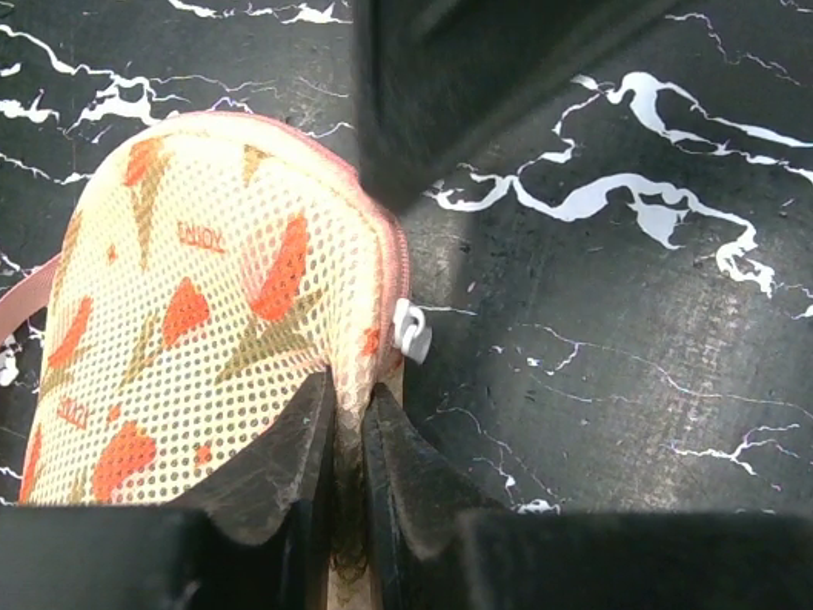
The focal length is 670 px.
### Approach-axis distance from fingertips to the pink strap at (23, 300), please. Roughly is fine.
about 10 centimetres

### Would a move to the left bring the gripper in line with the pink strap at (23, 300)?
yes

